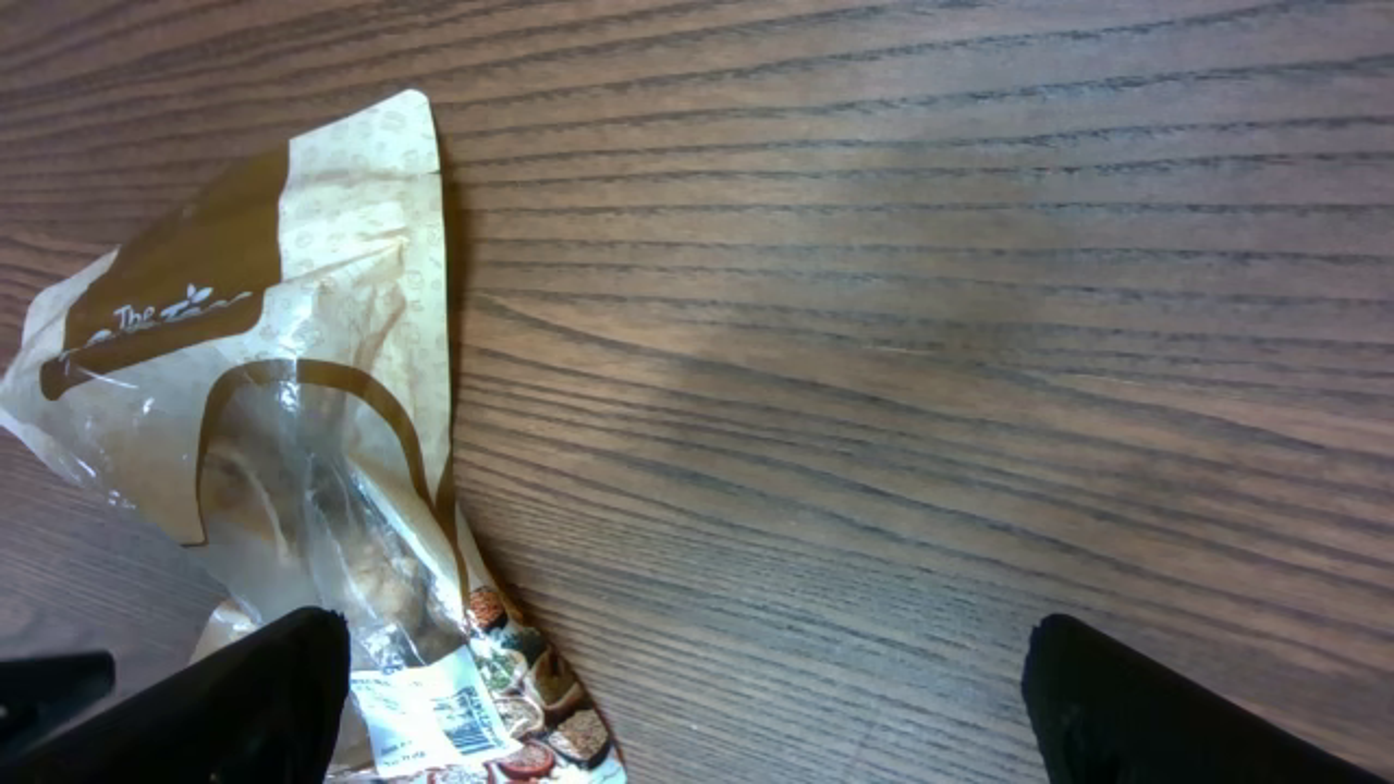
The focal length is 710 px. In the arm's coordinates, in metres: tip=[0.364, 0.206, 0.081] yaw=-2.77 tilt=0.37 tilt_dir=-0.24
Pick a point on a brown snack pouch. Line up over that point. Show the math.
Brown snack pouch: pixel (225, 388)
Spot straight below the gripper: (799, 456)
Gap right in the picture: about -0.138 m
Gap up in the picture: about 0.016 m
Picture right, in the arm's axes = (cos(yaw), sin(yaw)) = (cos(-2.77), sin(-2.77)) = (-0.932, -0.363)
Picture up, in the arm's axes = (-sin(yaw), cos(yaw)) = (0.363, -0.932)
Move = gap right * picture right + gap up * picture up = -0.138 * (-0.932, -0.363) + 0.016 * (0.363, -0.932) = (0.134, 0.035) m
Goal = tip + move = (0.364, 0.206) + (0.134, 0.035) = (0.498, 0.241) m
Length of the move = sqrt(0.134^2 + 0.035^2) = 0.138 m
Lined up to begin with (within 0.02 m)? 0.138 >= 0.02, so no
